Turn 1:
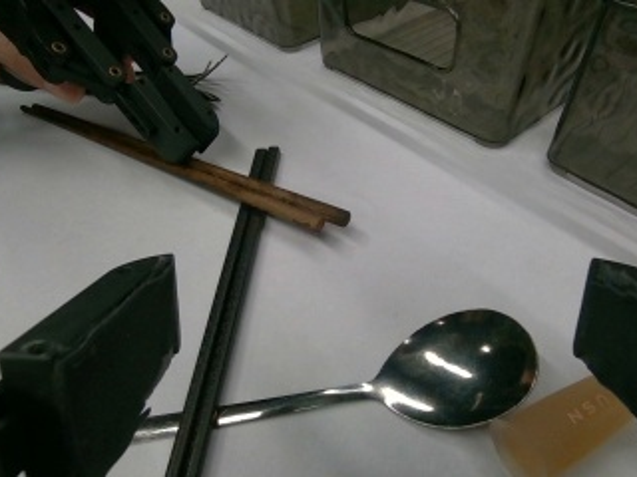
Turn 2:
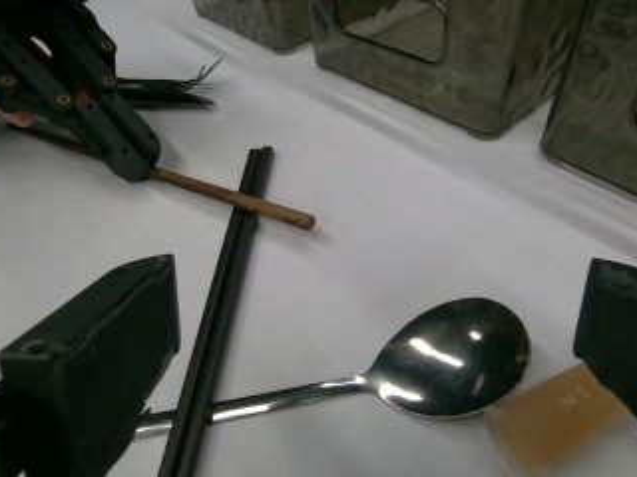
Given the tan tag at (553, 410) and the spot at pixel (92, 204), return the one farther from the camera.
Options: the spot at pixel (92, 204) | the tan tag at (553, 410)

the spot at pixel (92, 204)

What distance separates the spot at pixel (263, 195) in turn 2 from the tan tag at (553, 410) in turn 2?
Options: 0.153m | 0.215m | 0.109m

0.153m

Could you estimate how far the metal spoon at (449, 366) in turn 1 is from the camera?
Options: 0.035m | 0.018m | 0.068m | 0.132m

0.132m

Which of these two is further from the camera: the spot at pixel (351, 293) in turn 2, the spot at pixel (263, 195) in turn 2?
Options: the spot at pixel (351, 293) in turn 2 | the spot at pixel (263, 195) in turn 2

the spot at pixel (263, 195) in turn 2

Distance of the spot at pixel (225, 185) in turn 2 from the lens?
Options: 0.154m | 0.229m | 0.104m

0.229m

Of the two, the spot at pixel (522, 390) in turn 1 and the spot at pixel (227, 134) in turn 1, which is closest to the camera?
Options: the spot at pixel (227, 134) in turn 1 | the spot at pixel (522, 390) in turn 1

the spot at pixel (522, 390) in turn 1

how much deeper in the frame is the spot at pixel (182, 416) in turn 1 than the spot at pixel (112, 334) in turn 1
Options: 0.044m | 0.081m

0.081m

